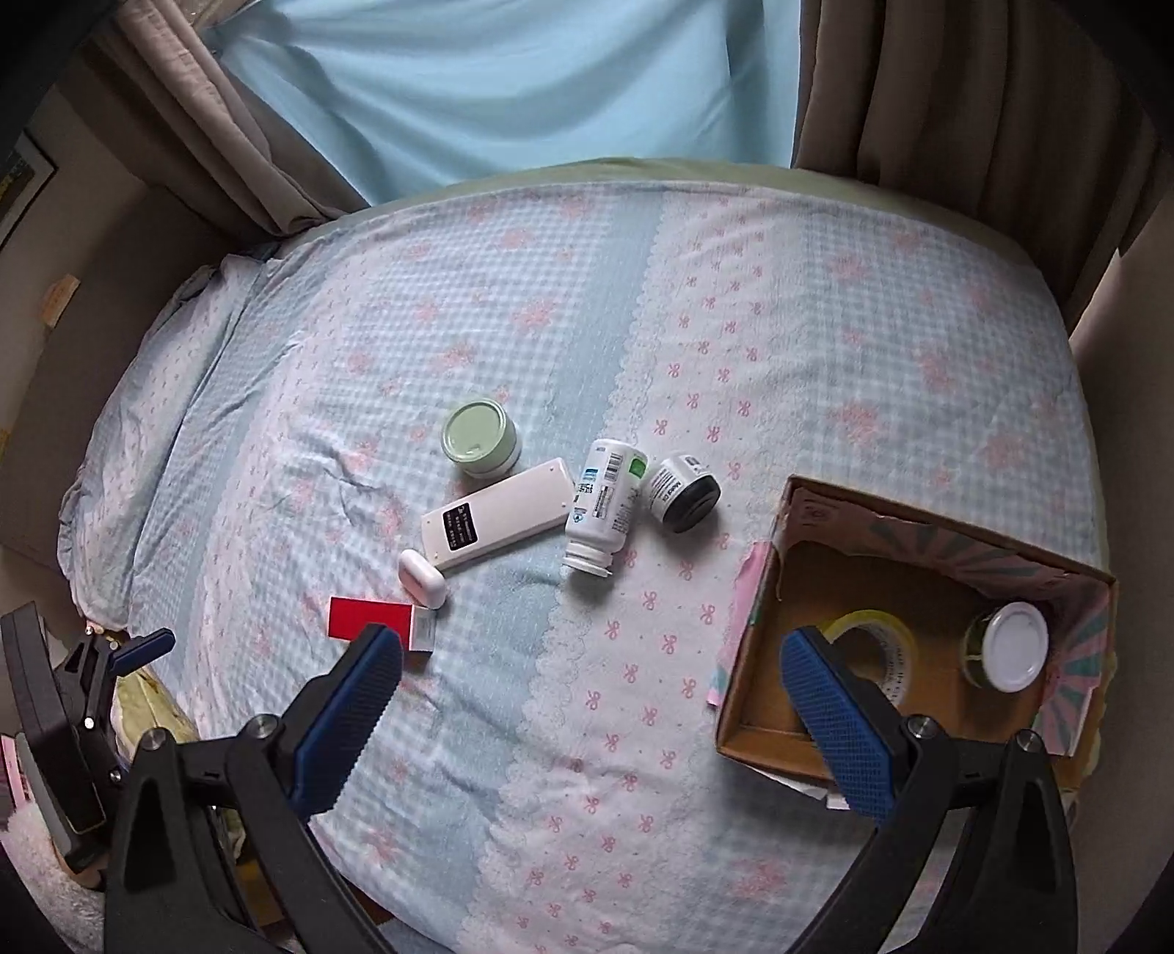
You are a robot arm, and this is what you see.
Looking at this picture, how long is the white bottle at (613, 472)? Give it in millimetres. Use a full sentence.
The true length of the white bottle at (613, 472), not its pixel size, is 106 millimetres.

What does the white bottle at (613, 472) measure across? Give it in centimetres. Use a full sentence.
The breadth of the white bottle at (613, 472) is about 4.8 centimetres.

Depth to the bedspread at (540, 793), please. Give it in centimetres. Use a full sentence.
Looking through the camera, the bedspread at (540, 793) is about 32.5 centimetres away.

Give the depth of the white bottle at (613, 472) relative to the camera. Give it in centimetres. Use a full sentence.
Along the camera's viewing axis, the white bottle at (613, 472) is 35.4 centimetres out.

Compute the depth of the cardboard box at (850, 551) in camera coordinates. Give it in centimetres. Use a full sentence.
The estimated depth of the cardboard box at (850, 551) from the camera is 30.7 centimetres.

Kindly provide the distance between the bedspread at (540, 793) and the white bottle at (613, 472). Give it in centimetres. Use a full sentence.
A string stretched from the bedspread at (540, 793) to the white bottle at (613, 472) would measure 28.0 centimetres.

